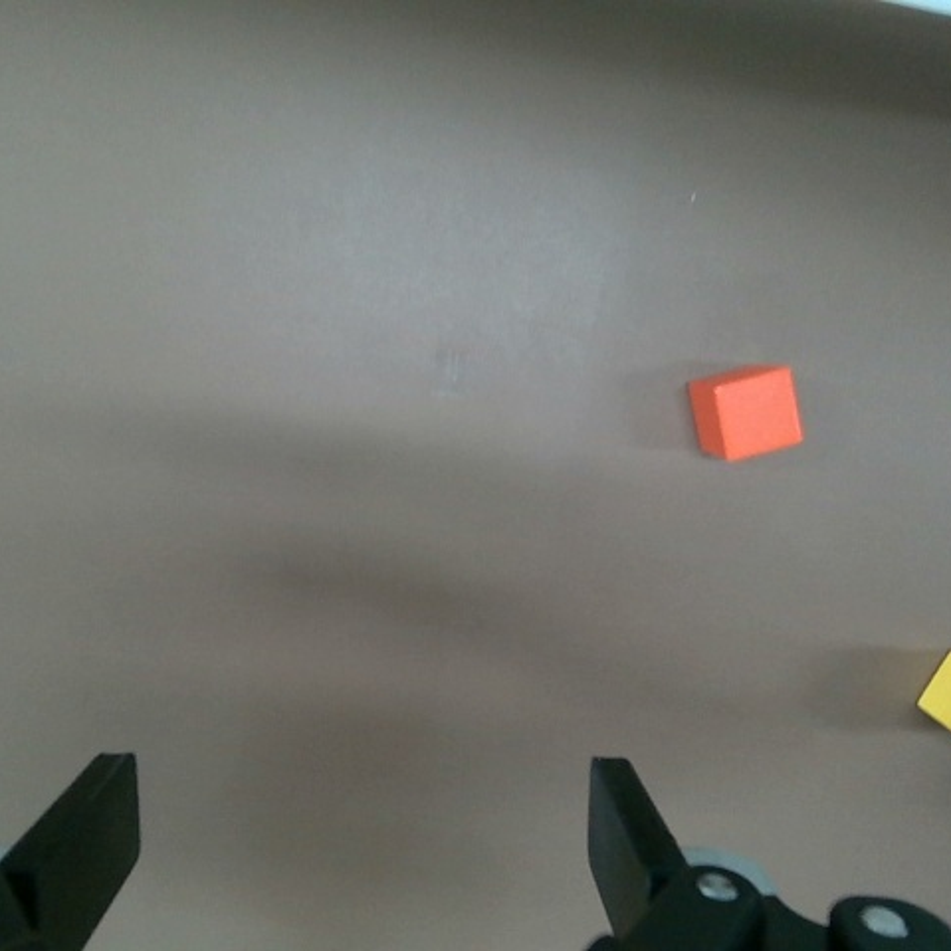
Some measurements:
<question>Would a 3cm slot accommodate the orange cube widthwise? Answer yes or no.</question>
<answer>no</answer>
